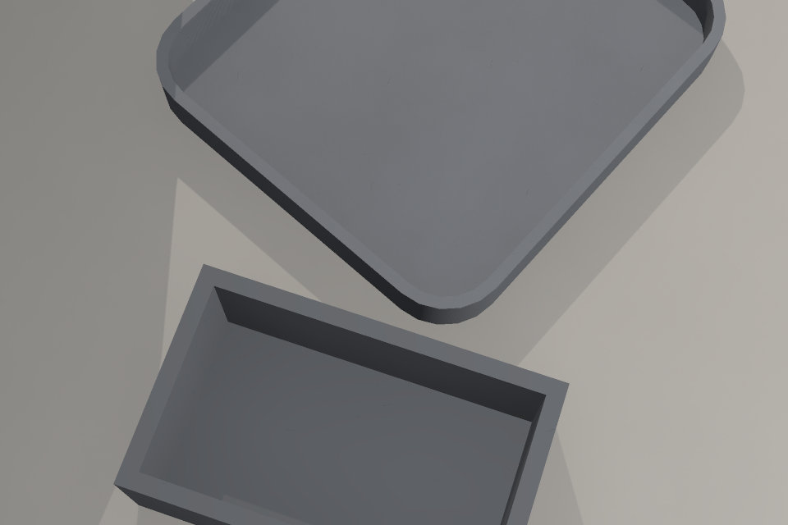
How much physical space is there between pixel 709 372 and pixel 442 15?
191mm

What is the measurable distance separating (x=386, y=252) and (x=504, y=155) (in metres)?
0.07

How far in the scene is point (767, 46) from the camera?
0.56 m

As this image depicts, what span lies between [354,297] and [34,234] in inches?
5.29

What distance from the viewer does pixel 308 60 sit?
55.6 cm

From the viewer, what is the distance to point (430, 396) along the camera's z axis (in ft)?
1.67

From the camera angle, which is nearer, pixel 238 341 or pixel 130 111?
pixel 238 341

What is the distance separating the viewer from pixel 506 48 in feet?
1.83

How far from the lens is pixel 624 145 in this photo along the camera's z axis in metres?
0.52

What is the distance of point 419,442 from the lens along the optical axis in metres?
0.50

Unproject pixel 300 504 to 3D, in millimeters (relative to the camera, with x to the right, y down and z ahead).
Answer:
(-36, 92, 494)

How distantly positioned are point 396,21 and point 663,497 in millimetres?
230

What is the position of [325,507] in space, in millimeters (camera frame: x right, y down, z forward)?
(-26, 94, 494)

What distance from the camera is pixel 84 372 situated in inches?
20.19

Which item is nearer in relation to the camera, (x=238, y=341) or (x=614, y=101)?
(x=238, y=341)

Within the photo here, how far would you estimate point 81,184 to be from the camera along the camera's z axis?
1.769 ft

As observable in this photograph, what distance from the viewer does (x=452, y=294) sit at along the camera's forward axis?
1.713 feet

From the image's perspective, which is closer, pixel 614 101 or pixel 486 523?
pixel 486 523

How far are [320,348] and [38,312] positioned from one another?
116mm

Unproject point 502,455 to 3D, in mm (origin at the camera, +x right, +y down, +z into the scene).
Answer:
(42, 75, 501)

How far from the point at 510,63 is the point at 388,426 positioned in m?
0.17
